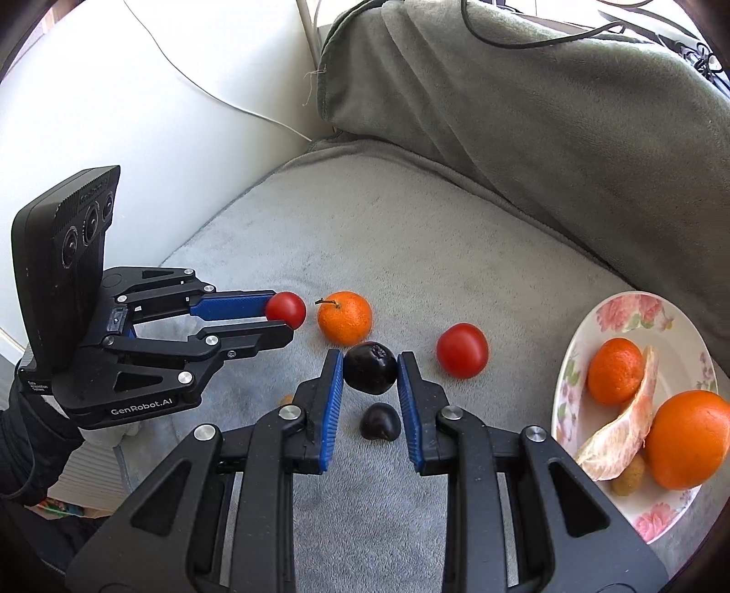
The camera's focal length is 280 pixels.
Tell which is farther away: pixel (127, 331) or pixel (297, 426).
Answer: Pixel (127, 331).
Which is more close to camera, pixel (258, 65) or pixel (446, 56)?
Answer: Pixel (446, 56).
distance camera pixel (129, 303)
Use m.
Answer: About 0.126 m.
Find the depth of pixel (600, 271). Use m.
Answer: About 0.181 m.
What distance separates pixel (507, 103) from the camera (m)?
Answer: About 0.159 m.
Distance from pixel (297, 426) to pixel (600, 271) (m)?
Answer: About 0.253 m.
